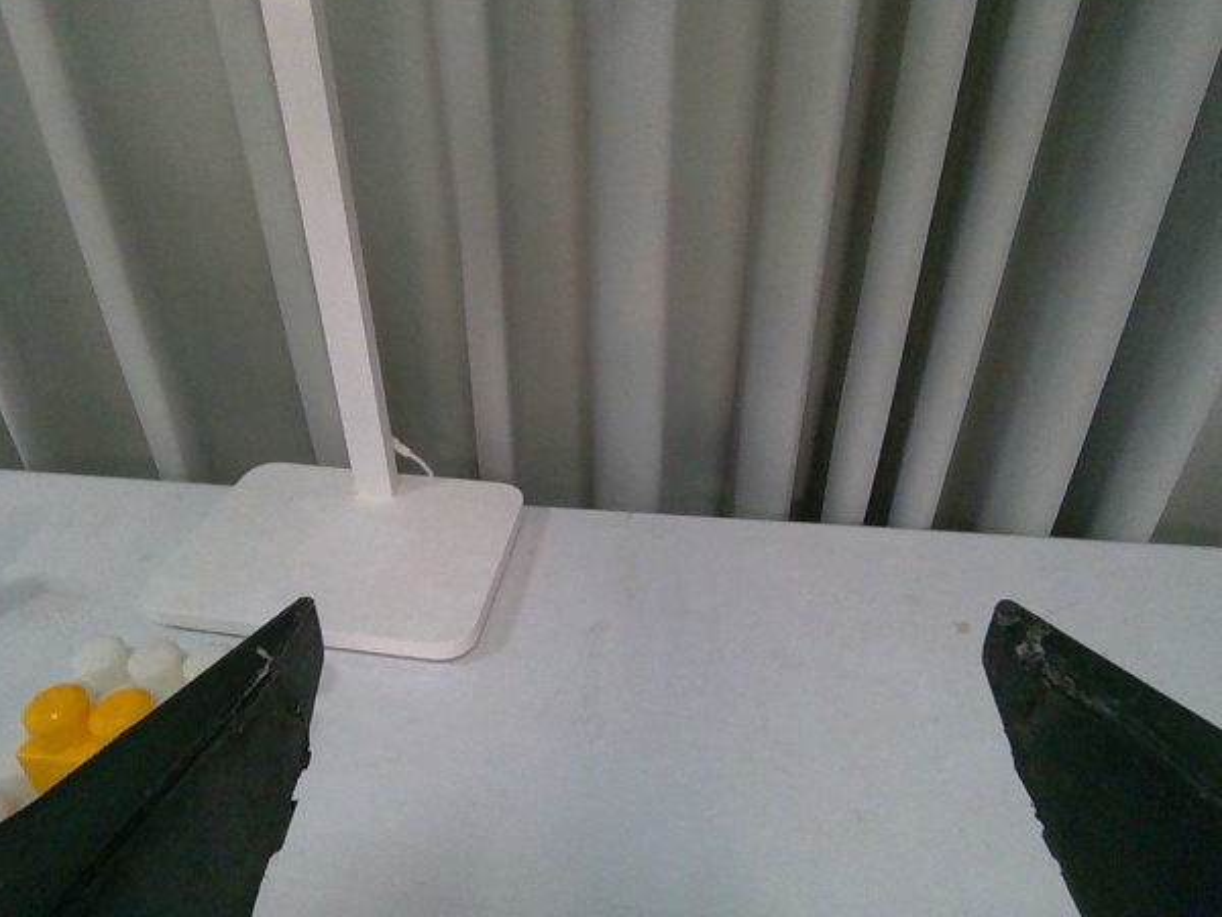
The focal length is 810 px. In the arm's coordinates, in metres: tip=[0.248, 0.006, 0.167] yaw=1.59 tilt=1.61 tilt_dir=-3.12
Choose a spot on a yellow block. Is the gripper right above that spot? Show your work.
Yellow block: pixel (80, 724)
Spot straight below the gripper: below the picture
Offset right in the picture: about -0.262 m
Offset up in the picture: about 0.211 m
Picture right, in the arm's axes = (cos(yaw), sin(yaw)) = (cos(1.59), sin(1.59)) = (-0.019, 1.000)
Picture up, in the arm's axes = (-sin(yaw), cos(yaw)) = (-1.000, -0.019)
Move = offset right * picture right + offset up * picture up = -0.262 * (-0.019, 1.000) + 0.211 * (-1.000, -0.019) = (-0.206, -0.266) m
New position = tip + move = (0.248, 0.006) + (-0.206, -0.266) = (0.042, -0.260) m
Length of the move = sqrt((-0.206)^2 + (-0.266)^2) = 0.336 m
Lined up (within 0.02 m)? 0.336 >= 0.02, so no
